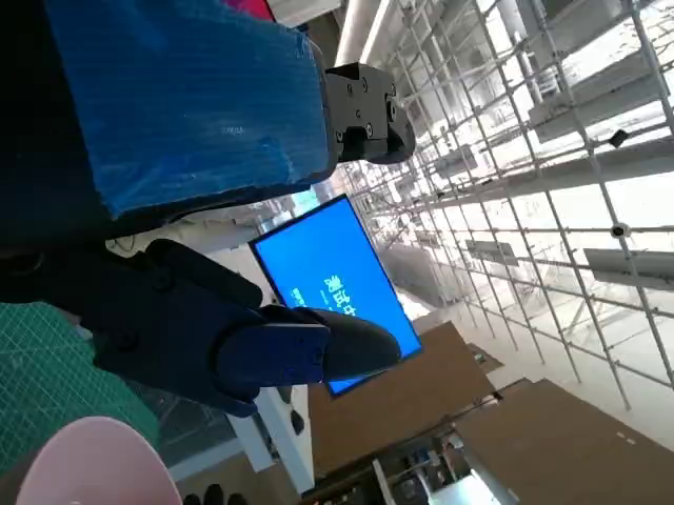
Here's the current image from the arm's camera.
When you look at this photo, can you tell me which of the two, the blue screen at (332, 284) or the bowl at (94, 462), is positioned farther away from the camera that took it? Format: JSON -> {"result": "blue screen"}
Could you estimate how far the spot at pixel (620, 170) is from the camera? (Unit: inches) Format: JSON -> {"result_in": 97.7}
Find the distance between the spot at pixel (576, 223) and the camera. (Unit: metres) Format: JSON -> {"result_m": 3.294}
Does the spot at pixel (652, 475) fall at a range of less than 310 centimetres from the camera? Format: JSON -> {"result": true}
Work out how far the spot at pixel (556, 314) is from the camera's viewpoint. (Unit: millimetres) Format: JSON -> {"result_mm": 4024}
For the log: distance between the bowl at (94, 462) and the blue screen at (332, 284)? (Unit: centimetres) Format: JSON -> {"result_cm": 102.9}
